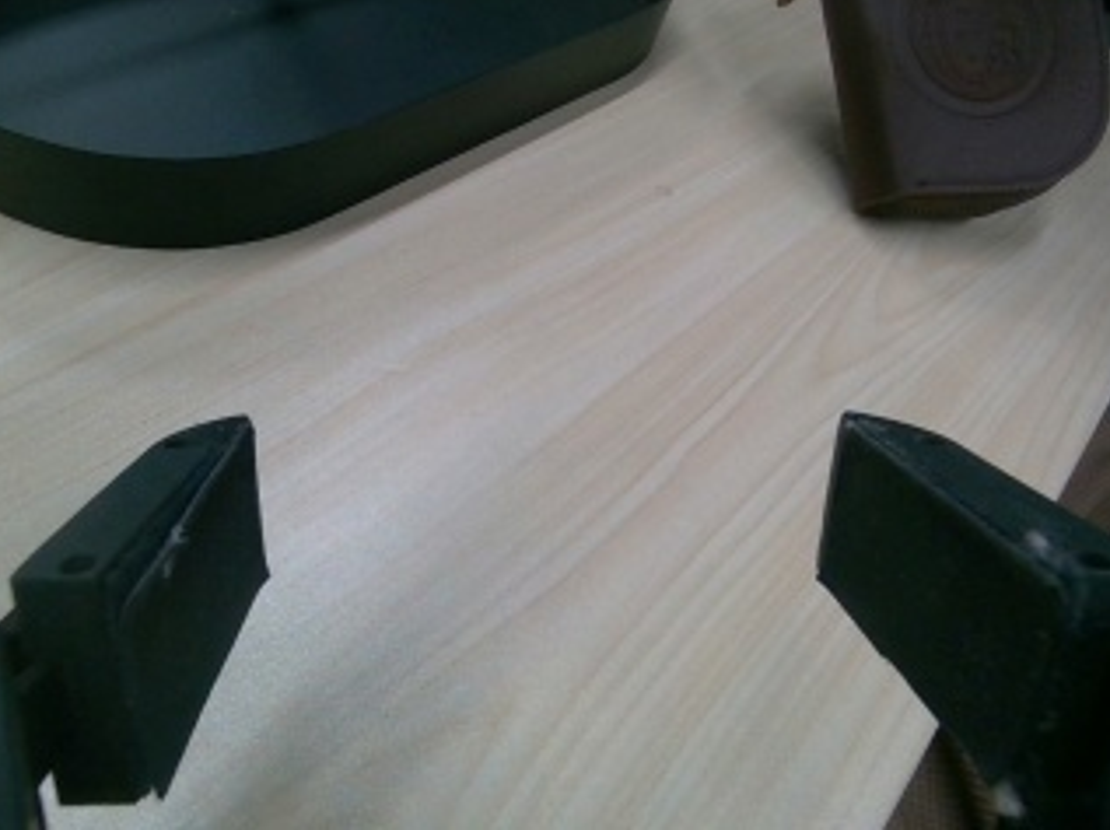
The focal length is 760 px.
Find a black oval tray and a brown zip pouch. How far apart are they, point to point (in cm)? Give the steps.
Black oval tray: at (141, 117), depth ≈ 22.2 cm
Brown zip pouch: at (971, 68), depth ≈ 26.8 cm
Gap across the image ≈ 27.7 cm
Depth gap = 26.8 − 22.2 = 4.6 cm
Straight-line distance = √(gap across the image² + depth gap²) = √(27.7² + 4.6²) = 28.1 cm
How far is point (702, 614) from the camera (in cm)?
17.2
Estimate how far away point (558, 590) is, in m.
0.168
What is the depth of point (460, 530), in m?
0.171
